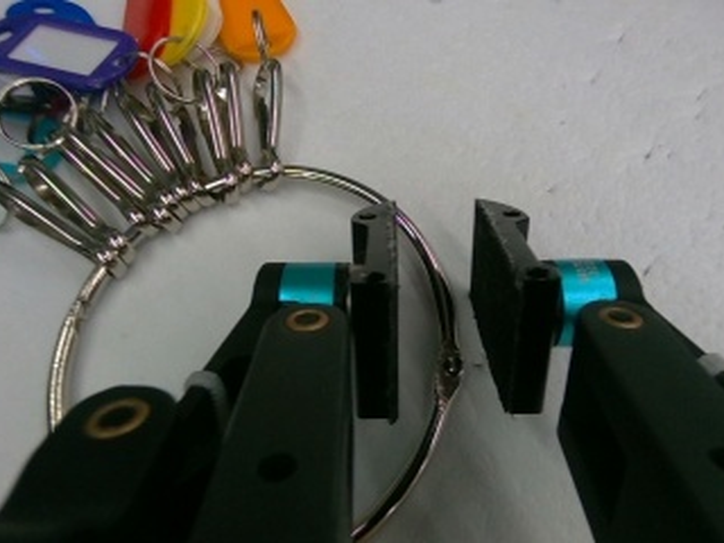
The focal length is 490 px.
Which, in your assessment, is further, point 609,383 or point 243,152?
point 243,152

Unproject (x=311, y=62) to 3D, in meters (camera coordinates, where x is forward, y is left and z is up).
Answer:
(0.141, 0.014, 0.060)

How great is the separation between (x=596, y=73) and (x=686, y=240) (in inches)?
2.15

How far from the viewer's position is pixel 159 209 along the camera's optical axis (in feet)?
0.395

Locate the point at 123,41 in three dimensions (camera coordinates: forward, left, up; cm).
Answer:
(13.1, 6.1, 5.9)

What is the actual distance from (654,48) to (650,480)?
0.132 metres

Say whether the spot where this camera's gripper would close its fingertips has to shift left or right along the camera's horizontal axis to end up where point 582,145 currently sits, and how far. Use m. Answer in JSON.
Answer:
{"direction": "right", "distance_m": 0.040}

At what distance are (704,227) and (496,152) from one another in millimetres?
52

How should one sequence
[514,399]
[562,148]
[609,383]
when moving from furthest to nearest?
[562,148] → [514,399] → [609,383]

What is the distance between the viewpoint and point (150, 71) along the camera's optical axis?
0.131m

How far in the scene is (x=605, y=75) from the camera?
0.132m

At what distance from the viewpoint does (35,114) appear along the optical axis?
5.15 inches

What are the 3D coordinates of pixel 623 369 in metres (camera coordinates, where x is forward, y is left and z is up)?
(0.059, -0.032, -0.012)

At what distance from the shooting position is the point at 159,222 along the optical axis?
0.120 metres

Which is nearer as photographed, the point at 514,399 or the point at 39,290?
the point at 514,399

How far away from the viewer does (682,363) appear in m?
0.059

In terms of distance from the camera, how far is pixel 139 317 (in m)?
0.112

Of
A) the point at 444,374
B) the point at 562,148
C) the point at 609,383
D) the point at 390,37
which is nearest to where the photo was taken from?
the point at 609,383

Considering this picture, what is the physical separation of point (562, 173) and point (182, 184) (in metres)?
0.094

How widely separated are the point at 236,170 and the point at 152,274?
3.2cm

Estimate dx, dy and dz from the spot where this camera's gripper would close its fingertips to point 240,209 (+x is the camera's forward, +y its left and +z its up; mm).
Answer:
(12, 46, 24)

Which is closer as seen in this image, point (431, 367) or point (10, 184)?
point (431, 367)

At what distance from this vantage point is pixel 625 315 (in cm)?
6.9

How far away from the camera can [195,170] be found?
124mm

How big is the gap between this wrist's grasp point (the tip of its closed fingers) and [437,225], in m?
0.020

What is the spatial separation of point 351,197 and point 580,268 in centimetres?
6.0

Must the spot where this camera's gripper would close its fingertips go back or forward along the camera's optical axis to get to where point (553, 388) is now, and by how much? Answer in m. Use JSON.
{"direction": "back", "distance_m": 0.020}
